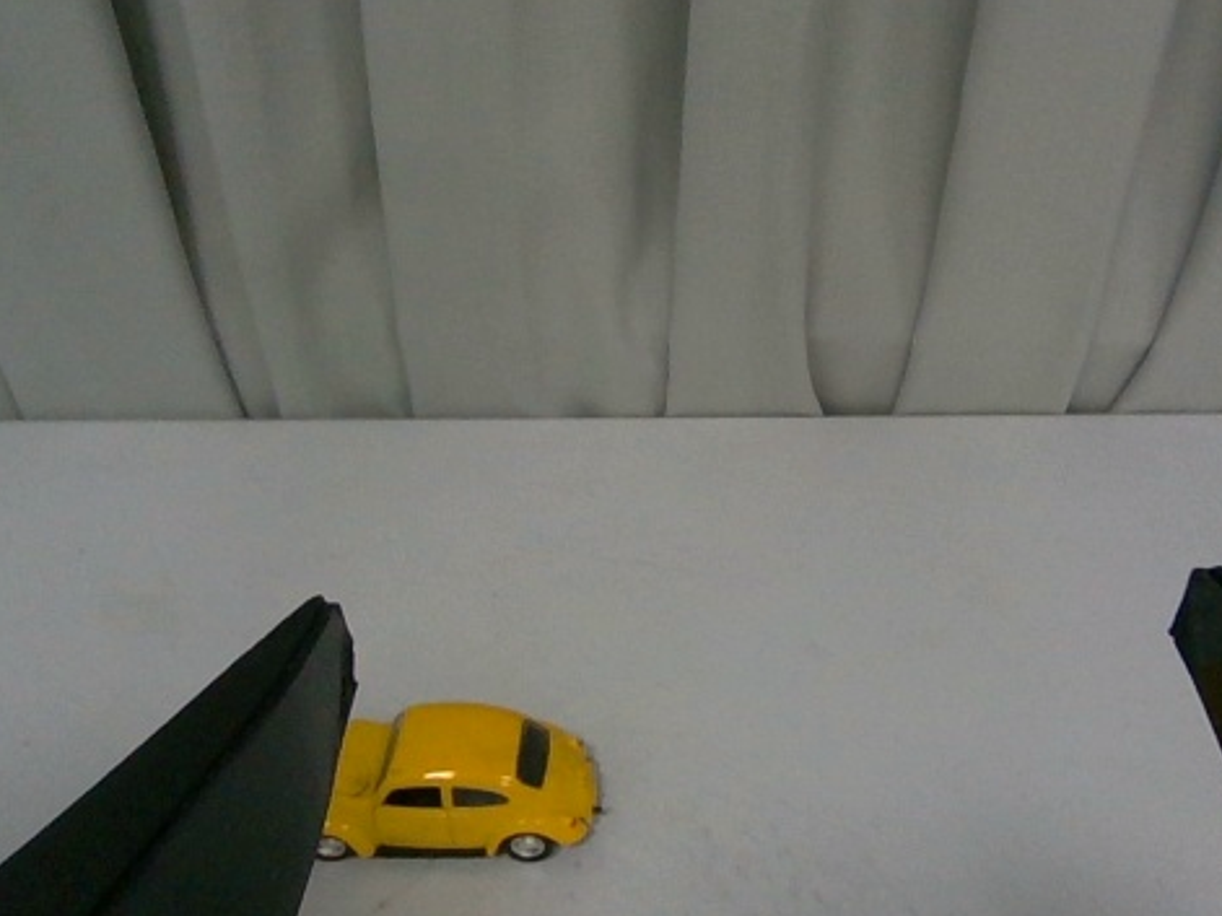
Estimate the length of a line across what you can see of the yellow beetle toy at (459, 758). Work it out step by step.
Physical size ≈ 4.7 cm
Edges: (459, 704), (459, 852)
Size in pixels = 852 - 704 = 148 px
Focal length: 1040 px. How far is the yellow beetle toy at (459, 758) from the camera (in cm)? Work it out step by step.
Distance = focal length · physical size / size in pixels = 1040 · 4.7 / 148 = 33.0 cm
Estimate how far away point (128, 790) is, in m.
0.072
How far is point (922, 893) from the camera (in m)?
0.333
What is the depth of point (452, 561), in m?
0.475
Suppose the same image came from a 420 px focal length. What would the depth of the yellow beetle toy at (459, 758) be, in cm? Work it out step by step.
Distance = focal length · physical size / size in pixels = 420 · 4.7 / 148 = 13.3 cm
